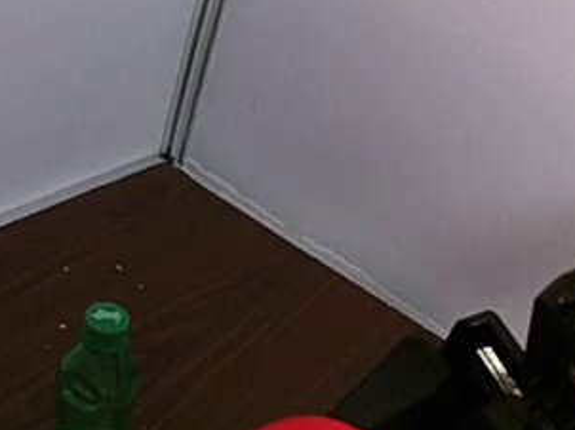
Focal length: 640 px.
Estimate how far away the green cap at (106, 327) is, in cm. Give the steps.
Actual span ~ 3.1 cm
Edges: (103, 350), (110, 303)
Span in pixels = sqrt((110 - 103)**2 + (350 - 303)**2) = 48 px
Distance from the camera = focal length * actual span / span in pixels = 640 * 3.1 / 48 = 41.3 cm
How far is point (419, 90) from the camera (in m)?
0.744
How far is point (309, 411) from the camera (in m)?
0.589
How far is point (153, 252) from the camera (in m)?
0.726
